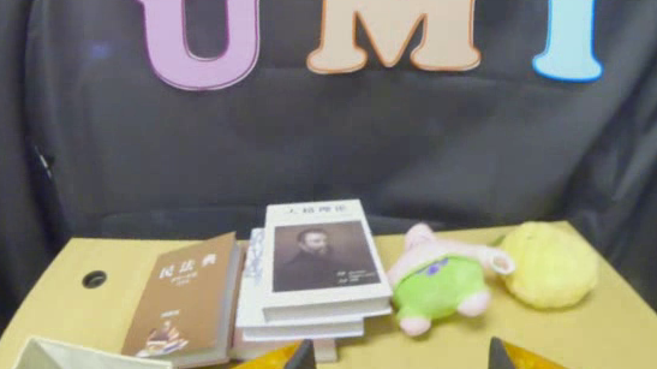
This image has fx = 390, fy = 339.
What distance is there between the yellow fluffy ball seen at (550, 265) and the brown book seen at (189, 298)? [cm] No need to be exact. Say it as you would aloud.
fifty-five centimetres

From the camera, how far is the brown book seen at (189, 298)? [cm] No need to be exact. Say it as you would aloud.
fifty-three centimetres

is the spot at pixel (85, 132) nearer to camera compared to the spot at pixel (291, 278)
nope

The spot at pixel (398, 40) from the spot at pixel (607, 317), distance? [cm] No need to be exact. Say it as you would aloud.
seventy centimetres

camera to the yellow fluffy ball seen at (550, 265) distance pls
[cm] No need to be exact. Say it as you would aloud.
fifty-two centimetres

